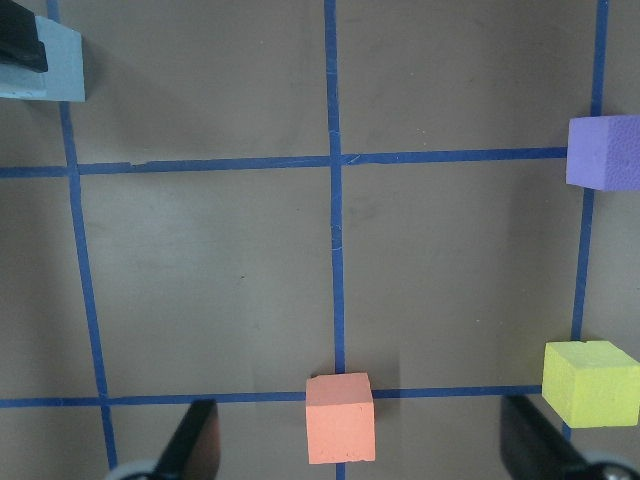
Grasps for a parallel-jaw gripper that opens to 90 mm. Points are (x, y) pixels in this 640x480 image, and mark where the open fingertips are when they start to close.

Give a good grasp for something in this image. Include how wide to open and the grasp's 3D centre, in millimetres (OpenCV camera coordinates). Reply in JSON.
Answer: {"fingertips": [[298, 416], [382, 413]], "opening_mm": 81, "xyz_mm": [18, 169, 450]}

